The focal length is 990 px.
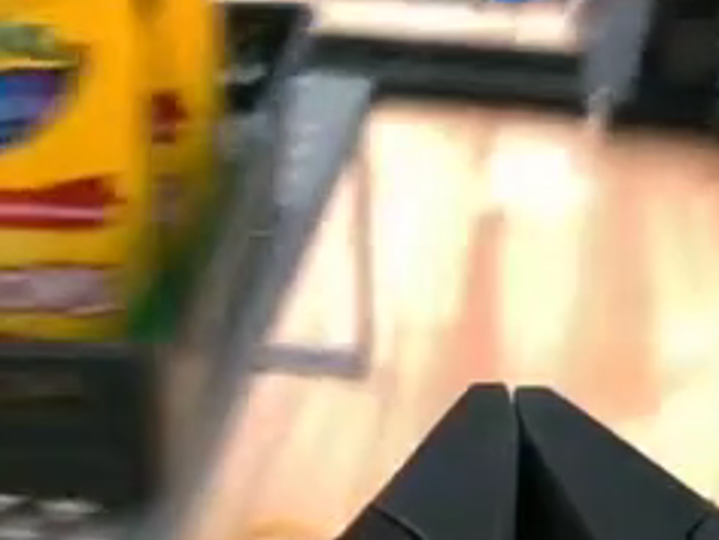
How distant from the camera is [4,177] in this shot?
187mm

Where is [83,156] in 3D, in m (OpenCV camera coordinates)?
(-0.051, -0.021, 0.186)

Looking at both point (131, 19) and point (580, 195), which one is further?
point (580, 195)

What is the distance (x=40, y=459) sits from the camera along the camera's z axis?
0.19m

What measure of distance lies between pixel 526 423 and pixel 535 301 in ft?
1.28

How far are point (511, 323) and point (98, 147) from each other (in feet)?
1.00

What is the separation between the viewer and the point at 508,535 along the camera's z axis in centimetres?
7.2

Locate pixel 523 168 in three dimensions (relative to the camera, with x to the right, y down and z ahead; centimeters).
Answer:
(9.9, -6.0, 58.1)

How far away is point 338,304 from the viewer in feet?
1.56

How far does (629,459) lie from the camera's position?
0.08 meters

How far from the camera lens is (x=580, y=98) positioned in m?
0.62

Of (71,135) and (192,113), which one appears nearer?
(71,135)

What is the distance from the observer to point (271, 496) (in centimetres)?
38.1

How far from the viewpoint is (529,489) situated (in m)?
0.09

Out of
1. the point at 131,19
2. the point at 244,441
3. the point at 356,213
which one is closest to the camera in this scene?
the point at 131,19

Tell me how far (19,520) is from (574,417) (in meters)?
0.14

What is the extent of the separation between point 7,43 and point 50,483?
0.09 meters

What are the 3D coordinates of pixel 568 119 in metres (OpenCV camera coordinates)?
(0.136, -0.097, 0.628)

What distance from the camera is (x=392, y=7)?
0.76m

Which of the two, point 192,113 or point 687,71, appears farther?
point 687,71

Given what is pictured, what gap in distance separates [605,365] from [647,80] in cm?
24.7

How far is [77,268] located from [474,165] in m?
0.41

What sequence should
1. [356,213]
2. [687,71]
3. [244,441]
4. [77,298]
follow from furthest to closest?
[687,71], [356,213], [244,441], [77,298]
